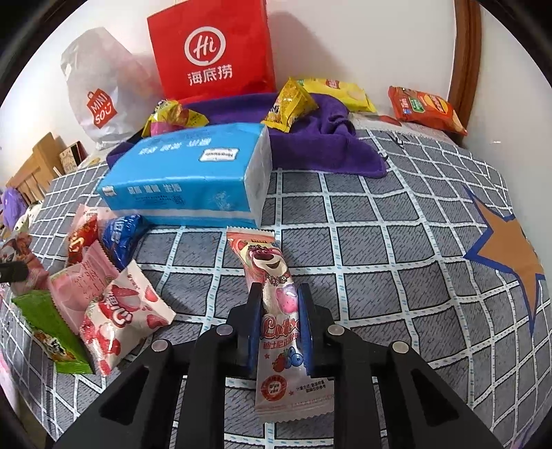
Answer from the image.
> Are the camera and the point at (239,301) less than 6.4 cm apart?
no
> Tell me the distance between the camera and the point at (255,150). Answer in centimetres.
14.2 cm
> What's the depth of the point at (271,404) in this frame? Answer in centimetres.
8.2 cm
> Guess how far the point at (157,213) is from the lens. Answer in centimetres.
16.2 cm
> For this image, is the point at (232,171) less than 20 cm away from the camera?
yes
